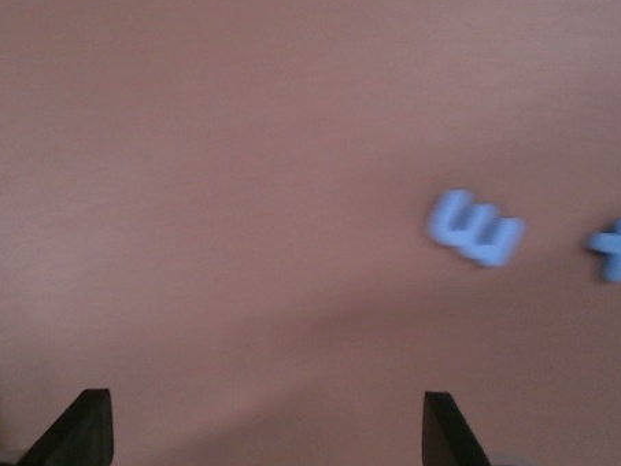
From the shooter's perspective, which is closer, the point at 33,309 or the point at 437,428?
the point at 437,428

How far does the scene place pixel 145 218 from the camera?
246 millimetres

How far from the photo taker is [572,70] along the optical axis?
246mm

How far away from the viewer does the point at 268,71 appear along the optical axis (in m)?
0.24

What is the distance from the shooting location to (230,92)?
244 mm

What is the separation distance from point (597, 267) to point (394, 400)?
114 millimetres

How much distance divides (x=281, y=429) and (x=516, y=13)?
0.22 meters

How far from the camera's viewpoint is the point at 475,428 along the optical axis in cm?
25.5

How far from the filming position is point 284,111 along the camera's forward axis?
245mm

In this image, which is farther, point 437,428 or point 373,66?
point 373,66

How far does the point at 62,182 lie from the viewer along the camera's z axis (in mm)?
245

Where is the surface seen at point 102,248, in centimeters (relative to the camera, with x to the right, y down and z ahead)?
(-9.8, 0.7, 24.7)

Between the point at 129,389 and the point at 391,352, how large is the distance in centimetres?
12.5

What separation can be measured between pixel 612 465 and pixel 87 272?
0.871 ft

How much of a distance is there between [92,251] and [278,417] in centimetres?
11.7

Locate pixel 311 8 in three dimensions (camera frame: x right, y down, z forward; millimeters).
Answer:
(0, -104, 243)

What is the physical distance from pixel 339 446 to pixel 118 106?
19.0 centimetres

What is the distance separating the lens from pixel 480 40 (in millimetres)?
245

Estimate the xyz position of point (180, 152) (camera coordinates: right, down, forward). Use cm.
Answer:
(-6.1, -3.7, 24.5)

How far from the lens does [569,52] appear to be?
0.25 m

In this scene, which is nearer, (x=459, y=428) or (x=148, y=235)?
(x=459, y=428)
